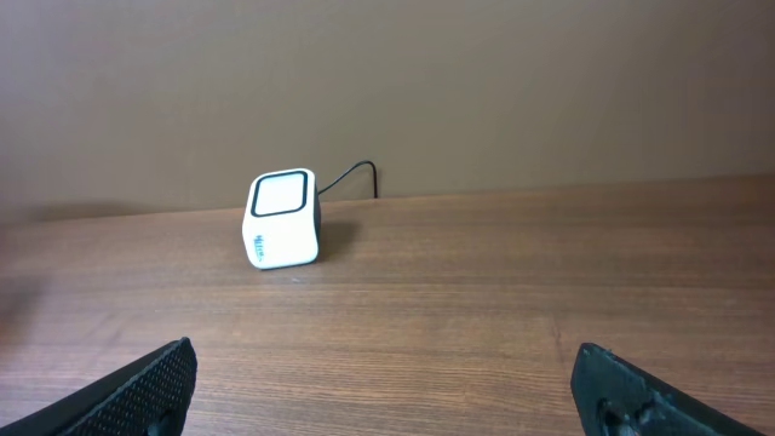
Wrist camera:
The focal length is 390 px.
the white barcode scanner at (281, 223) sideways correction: Left by 0.125 metres.
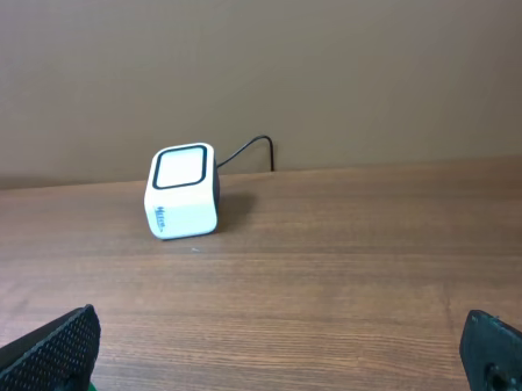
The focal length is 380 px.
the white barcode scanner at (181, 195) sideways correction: Left by 0.126 metres.
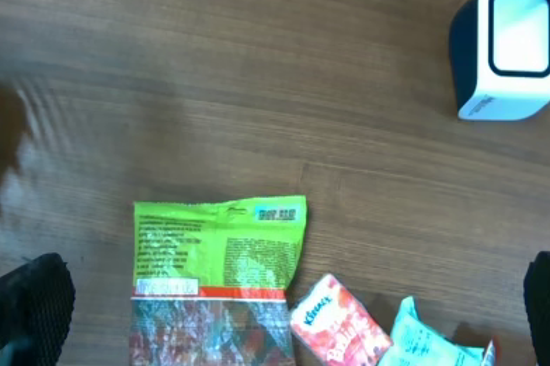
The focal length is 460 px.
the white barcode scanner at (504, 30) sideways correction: Right by 0.192 metres.
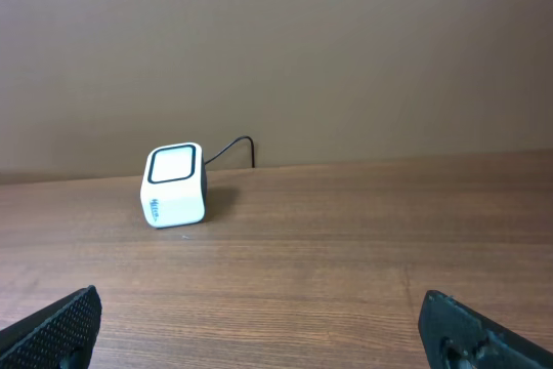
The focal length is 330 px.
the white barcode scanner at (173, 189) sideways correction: Left by 0.126 metres.
